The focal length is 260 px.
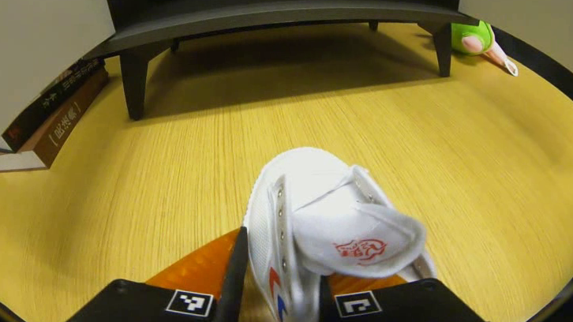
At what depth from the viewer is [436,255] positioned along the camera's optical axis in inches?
6.03

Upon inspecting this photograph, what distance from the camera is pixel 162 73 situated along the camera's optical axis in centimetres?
36.5

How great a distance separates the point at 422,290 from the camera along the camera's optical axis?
0.07 metres

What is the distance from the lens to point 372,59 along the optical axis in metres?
0.36

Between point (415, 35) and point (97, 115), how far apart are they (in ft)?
2.13

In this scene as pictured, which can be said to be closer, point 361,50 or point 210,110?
point 210,110

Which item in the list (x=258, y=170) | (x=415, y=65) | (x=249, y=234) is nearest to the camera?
(x=249, y=234)

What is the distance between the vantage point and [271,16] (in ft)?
0.61

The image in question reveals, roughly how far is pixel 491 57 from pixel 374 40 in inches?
10.84

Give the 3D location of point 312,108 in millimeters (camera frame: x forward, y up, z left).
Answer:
(279, 67, -29)

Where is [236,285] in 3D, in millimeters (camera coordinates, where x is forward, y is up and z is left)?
(102, -66, 22)

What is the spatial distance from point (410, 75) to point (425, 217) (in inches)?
10.08

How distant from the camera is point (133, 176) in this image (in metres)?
0.22

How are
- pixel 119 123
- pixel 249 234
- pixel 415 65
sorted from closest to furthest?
pixel 249 234
pixel 119 123
pixel 415 65

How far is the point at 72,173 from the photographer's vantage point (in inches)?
8.56

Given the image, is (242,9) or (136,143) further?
(136,143)

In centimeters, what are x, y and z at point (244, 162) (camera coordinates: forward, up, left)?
(22.8, -0.3, 3.8)

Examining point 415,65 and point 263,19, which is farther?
point 415,65

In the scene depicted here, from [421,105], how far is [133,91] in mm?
355

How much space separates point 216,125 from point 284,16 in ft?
0.49

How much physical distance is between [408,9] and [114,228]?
1.247 feet

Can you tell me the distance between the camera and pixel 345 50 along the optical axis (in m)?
0.39

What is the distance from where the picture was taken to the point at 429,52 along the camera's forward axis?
0.39 meters
